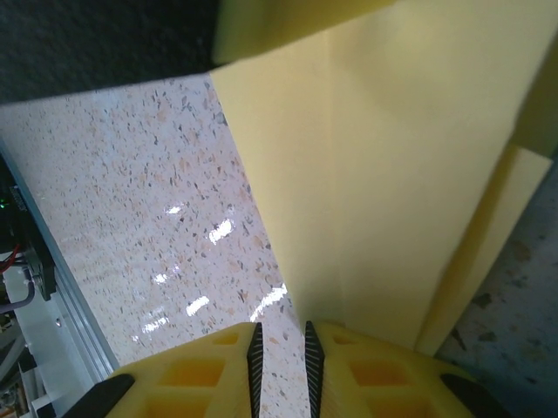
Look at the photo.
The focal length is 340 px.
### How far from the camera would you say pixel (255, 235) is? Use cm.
10.3cm

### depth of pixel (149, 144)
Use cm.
13.8cm

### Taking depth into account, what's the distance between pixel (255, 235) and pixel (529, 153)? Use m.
0.071m

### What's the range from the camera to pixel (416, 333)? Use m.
0.071m

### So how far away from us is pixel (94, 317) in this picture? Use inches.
10.6in

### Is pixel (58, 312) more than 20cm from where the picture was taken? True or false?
True

